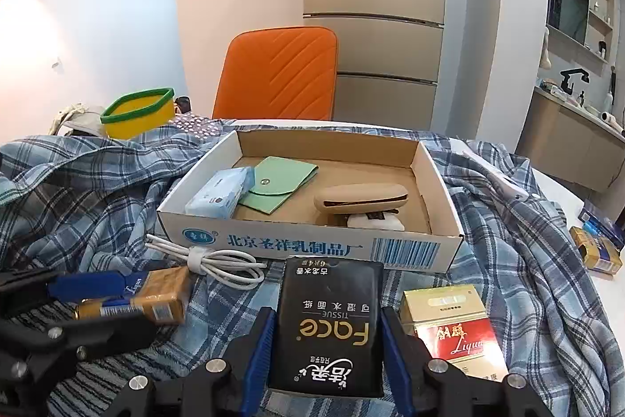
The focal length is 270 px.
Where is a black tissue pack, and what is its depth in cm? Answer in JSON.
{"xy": [327, 349], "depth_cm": 10.2}
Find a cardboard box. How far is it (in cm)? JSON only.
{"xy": [345, 156], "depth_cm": 33.3}
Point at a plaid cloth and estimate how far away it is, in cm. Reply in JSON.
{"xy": [549, 332], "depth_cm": 15.9}
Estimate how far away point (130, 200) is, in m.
0.258
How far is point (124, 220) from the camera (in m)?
0.245
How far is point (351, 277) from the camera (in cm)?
12.0
